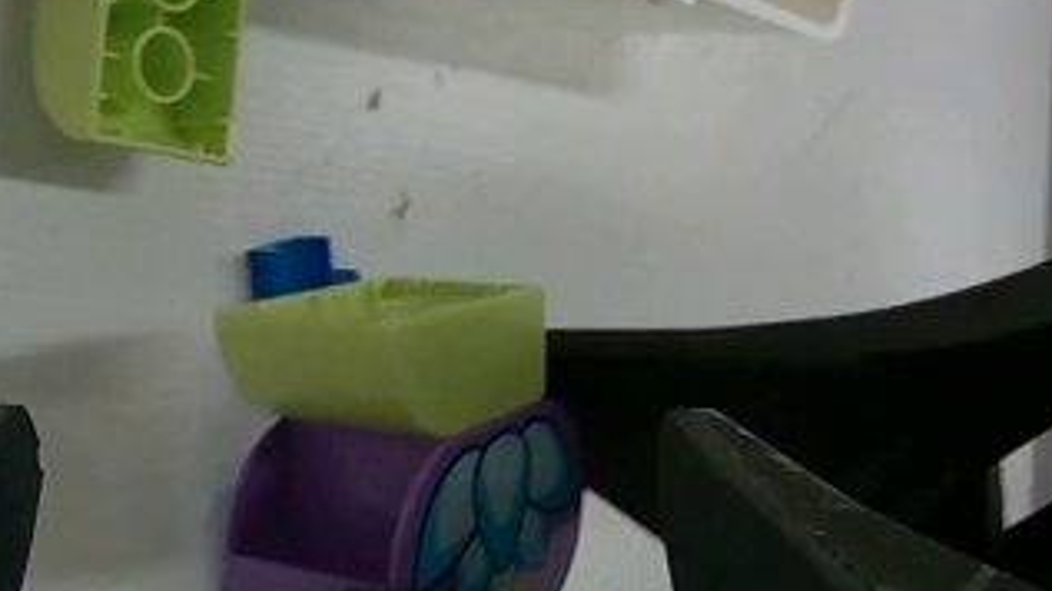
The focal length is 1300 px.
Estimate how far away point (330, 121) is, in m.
0.29
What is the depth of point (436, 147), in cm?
31.6
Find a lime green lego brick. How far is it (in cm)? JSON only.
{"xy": [389, 353], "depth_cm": 18.1}
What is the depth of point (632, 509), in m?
0.24
